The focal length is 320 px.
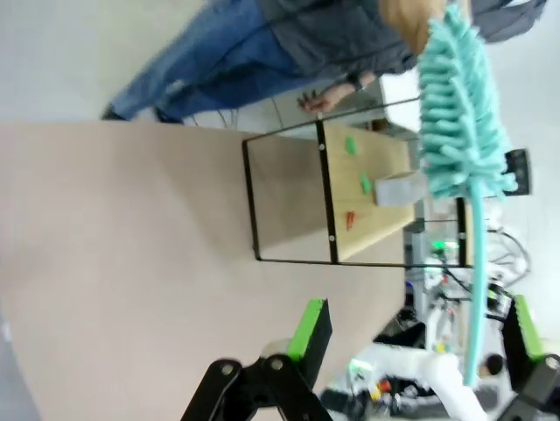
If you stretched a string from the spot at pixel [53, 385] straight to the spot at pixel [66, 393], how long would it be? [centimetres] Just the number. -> 2.1
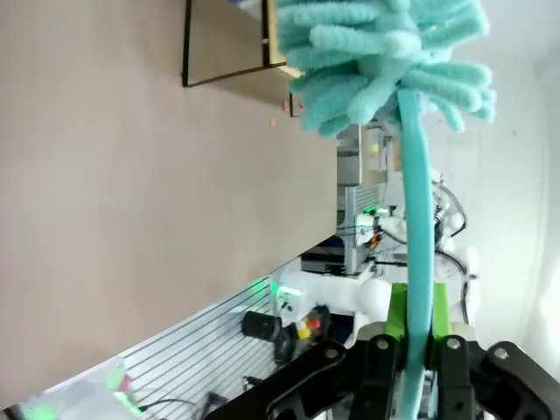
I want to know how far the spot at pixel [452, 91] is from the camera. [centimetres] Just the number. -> 9.3
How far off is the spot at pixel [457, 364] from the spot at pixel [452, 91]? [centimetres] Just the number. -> 9.0
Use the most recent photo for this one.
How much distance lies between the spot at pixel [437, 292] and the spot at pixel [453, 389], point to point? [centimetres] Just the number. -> 5.0
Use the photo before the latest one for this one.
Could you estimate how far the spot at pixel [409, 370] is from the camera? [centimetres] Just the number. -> 89.3
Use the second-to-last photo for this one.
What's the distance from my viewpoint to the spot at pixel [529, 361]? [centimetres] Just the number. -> 8.1
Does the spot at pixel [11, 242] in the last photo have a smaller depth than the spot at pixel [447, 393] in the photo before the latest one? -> Yes.
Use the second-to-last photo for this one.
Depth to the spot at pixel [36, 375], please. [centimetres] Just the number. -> 23.9
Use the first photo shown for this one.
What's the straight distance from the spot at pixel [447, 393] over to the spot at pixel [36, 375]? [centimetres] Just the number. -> 100.5
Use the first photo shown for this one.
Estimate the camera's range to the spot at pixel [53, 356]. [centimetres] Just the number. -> 26.9
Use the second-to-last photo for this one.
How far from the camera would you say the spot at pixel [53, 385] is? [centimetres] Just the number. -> 25.8
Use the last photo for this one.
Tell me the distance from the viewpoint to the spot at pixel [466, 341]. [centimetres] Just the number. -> 8.8
